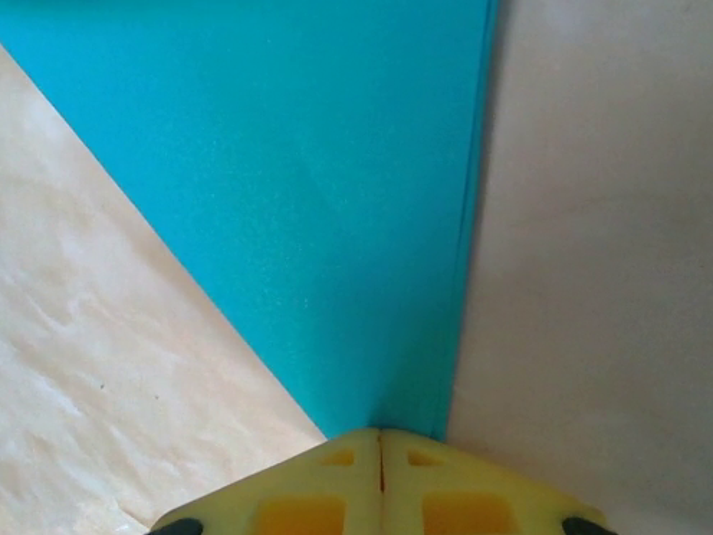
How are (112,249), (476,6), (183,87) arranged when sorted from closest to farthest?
(476,6), (183,87), (112,249)

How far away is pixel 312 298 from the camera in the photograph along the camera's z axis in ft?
0.282

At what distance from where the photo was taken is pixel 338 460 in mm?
82

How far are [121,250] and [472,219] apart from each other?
0.221 feet

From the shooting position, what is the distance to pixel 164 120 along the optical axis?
0.085m

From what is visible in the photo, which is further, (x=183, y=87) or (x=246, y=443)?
(x=246, y=443)

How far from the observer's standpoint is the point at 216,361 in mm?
105

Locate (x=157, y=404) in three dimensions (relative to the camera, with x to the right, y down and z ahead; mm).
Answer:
(-41, 28, 119)

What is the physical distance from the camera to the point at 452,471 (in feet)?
0.249

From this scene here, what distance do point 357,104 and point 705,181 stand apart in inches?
1.57

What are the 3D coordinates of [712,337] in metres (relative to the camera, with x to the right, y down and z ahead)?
(0.041, 0.008, 0.063)

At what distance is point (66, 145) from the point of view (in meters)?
0.100

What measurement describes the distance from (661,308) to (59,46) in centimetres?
9.5

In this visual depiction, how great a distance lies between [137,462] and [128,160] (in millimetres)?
74

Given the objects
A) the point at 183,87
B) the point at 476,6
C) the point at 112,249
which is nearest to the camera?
the point at 476,6

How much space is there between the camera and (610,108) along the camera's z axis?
0.192ft

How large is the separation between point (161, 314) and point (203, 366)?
0.041 ft

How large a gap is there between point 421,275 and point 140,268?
0.185ft

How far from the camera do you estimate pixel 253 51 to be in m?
0.073

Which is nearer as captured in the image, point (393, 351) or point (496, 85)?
point (496, 85)

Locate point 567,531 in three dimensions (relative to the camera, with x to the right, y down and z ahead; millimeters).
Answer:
(23, 29, 62)

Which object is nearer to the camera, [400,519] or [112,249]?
[400,519]

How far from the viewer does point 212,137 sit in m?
0.082
